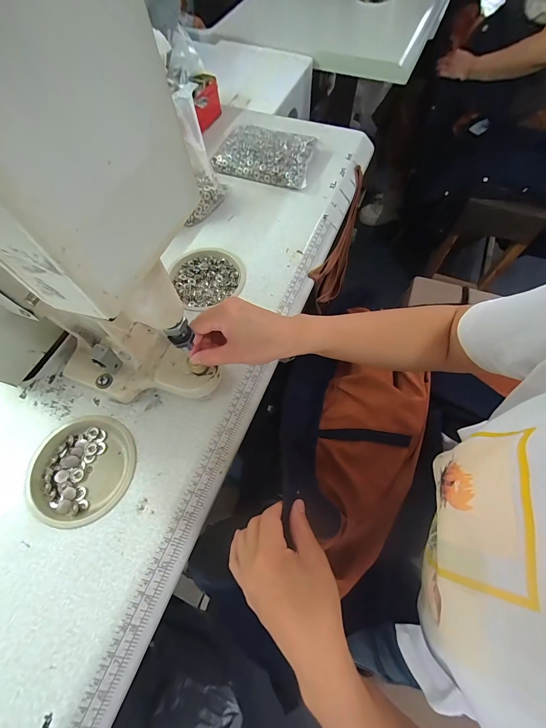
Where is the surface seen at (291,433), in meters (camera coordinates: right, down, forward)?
(0.028, 0.103, 0.461)

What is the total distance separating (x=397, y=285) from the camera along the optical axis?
1259mm

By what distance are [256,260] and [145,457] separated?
0.324 metres

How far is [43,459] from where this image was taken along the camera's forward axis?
367mm

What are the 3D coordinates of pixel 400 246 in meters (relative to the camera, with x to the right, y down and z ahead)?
(0.500, -0.463, 1.214)

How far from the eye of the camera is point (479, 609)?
196 mm

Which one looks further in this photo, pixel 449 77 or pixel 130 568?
pixel 449 77

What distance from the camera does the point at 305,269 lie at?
485 millimetres

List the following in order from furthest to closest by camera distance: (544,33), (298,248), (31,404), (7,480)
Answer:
(544,33)
(298,248)
(31,404)
(7,480)

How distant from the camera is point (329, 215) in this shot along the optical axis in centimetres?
52.8

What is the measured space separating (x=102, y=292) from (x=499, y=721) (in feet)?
1.083

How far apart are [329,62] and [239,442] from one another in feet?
3.018

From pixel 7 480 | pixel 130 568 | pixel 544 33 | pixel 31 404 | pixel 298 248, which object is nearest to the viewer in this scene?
pixel 130 568

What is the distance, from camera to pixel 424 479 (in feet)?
1.449

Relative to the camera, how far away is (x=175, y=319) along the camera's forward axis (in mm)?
268

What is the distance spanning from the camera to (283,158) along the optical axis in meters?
0.543

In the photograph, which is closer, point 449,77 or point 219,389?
point 219,389

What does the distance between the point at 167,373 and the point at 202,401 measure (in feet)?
0.179

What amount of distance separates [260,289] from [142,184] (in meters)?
0.304

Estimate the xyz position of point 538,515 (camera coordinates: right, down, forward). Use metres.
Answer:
(0.160, 0.091, 0.186)

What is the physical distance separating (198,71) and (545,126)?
110.3cm

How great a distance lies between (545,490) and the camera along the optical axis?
0.187 m
